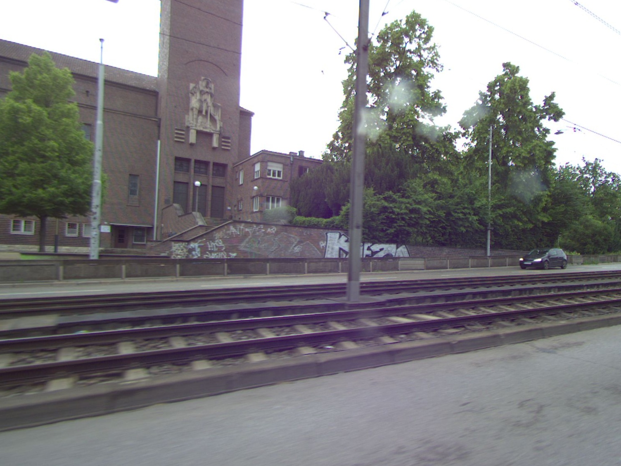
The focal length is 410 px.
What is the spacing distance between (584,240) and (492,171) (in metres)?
22.6

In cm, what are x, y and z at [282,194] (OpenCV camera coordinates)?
(-259, -348, 3874)

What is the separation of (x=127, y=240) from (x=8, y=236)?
381 inches

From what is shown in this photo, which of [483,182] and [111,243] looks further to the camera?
[111,243]

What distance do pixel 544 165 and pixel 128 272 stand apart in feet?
108

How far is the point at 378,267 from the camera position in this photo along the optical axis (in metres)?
23.3

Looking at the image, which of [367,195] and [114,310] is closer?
[114,310]

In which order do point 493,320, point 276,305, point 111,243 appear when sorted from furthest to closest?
1. point 111,243
2. point 276,305
3. point 493,320

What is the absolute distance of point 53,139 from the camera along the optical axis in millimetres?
23075

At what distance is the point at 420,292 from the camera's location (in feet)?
31.5

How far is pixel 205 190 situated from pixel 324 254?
84.1ft

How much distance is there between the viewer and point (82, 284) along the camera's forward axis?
14.6 metres

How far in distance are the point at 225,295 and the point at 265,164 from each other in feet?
99.6

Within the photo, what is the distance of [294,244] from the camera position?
2324 centimetres

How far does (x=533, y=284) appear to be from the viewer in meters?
11.8

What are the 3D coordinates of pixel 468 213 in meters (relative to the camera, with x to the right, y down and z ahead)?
(11.37, -1.34, 28.63)

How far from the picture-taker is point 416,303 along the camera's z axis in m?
8.31

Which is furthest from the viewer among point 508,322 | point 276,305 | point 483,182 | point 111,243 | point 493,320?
point 111,243

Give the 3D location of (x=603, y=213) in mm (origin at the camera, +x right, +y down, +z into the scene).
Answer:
(43281, -2746, 57371)

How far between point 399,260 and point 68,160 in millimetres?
20772

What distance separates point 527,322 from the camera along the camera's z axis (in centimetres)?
624

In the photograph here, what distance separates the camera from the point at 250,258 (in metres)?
20.0

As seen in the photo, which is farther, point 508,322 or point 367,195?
point 367,195
